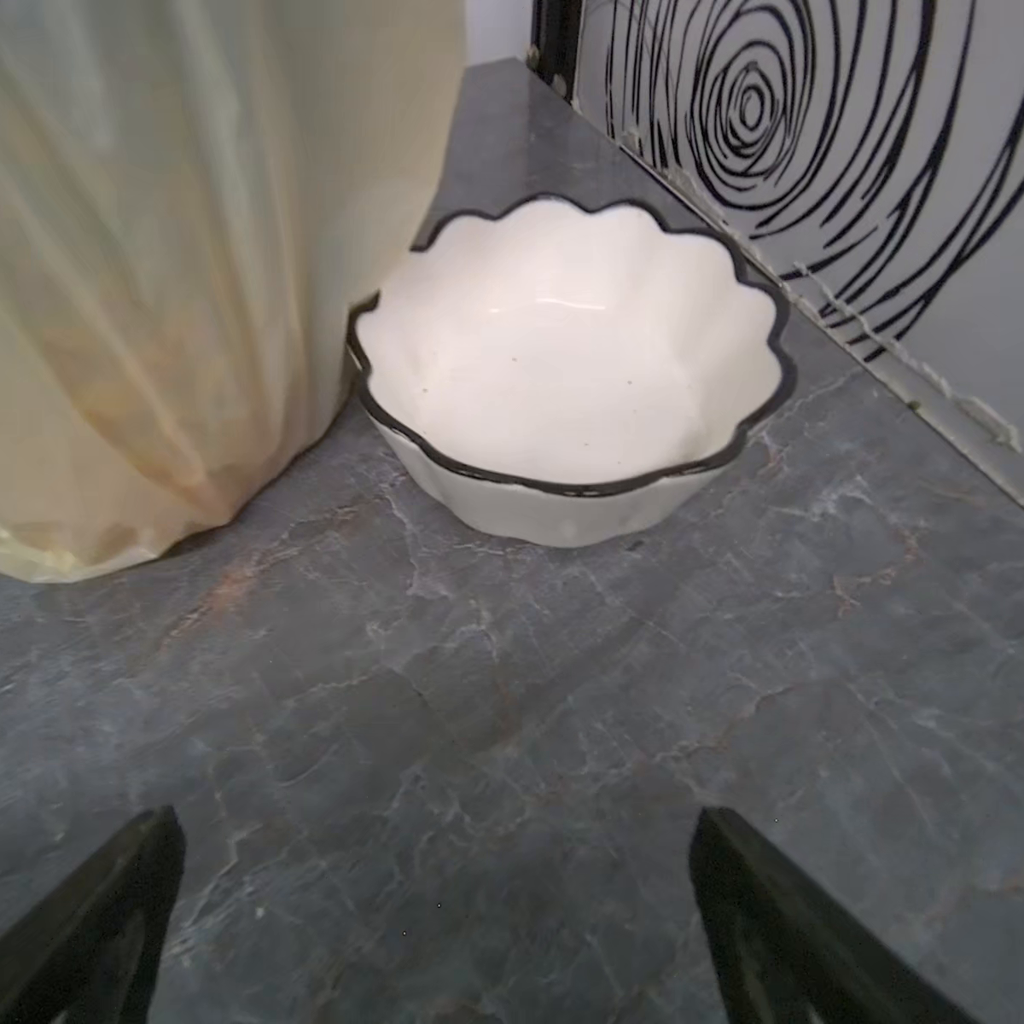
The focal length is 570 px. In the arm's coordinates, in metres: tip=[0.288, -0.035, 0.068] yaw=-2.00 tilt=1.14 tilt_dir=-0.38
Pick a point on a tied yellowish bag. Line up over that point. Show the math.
Tied yellowish bag: pixel (59, 266)
Where the gripper would land: (465, 889)
Error right in the image ~ -0.070 m
Error up in the image ~ 0.083 m
Image right, in the arm's axes = (cos(yaw), sin(yaw)) = (cos(-2.00), sin(-2.00)) = (-0.416, -0.909)
Image up, in the arm's axes = (-sin(yaw), cos(yaw)) = (0.909, -0.416)
Move = error right * image right + error up * image up = -0.070 * (-0.416, -0.909) + 0.083 * (0.909, -0.416) = (0.105, 0.029) m
Goal = tip + move = (0.288, -0.035) + (0.105, 0.029) = (0.393, -0.006) m
Length of the move = sqrt(0.105**2 + 0.029**2) = 0.109 m
Lined up to begin with (within 0.02 m)? 0.109 >= 0.02, so no
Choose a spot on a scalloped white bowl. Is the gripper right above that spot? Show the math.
Scalloped white bowl: pixel (567, 522)
Where the gripper would land: (465, 889)
Error right in the image ~ 0.032 m
Error up in the image ~ 0.083 m
Image right, in the arm's axes = (cos(yaw), sin(yaw)) = (cos(-2.00), sin(-2.00)) = (-0.416, -0.909)
Image up, in the arm's axes = (-sin(yaw), cos(yaw)) = (0.909, -0.416)
Move = error right * image right + error up * image up = 0.032 * (-0.416, -0.909) + 0.083 * (0.909, -0.416) = (0.062, -0.064) m
Goal = tip + move = (0.288, -0.035) + (0.062, -0.064) = (0.350, -0.099) m
Length of the move = sqrt(0.062**2 + (-0.064)**2) = 0.089 m
Lined up (within 0.02 m)? 0.089 >= 0.02, so no
